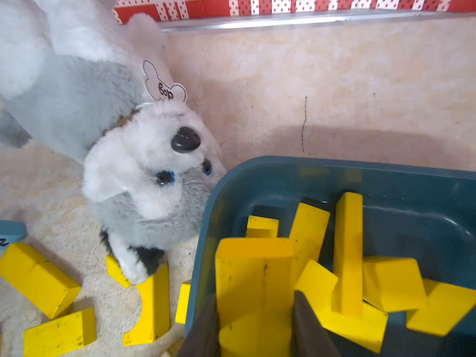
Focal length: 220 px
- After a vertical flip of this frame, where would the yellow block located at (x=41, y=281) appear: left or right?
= left
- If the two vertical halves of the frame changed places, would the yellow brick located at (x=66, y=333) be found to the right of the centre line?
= yes
